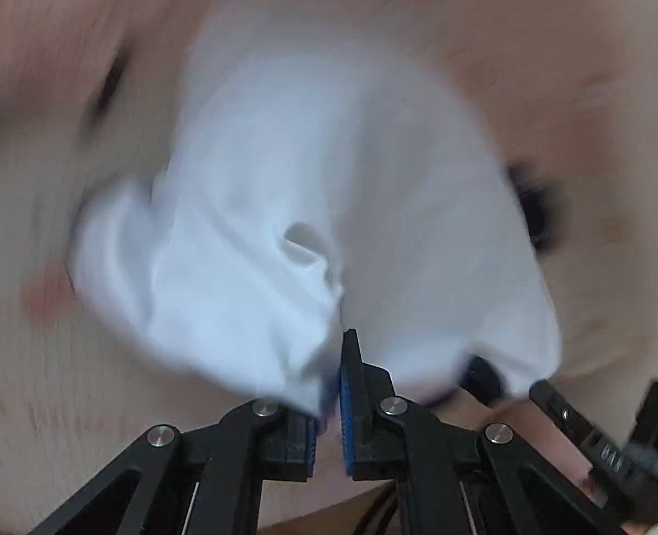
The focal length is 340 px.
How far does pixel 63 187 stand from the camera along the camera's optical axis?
8.09 inches

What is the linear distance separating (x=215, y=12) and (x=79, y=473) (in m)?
0.34

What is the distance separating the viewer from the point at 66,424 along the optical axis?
171 mm

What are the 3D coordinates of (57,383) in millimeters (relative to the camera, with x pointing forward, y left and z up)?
(176, 195, -86)

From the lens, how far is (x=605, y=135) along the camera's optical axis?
520mm

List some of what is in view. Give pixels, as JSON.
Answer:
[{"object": "bed", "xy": [30, 383]}, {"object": "white shirt", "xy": [307, 194]}]

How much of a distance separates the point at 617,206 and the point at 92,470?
36.82 inches

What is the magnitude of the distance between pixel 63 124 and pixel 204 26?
145mm

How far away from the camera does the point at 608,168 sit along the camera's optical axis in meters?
0.54

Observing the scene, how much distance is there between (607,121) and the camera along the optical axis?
1.665 feet

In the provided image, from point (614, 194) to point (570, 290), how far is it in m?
0.24

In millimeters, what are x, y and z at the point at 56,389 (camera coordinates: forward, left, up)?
(175, 196, -91)

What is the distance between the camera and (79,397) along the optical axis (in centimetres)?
18.3

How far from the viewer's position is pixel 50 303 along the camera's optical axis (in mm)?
187

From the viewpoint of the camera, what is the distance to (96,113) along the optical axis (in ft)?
0.69
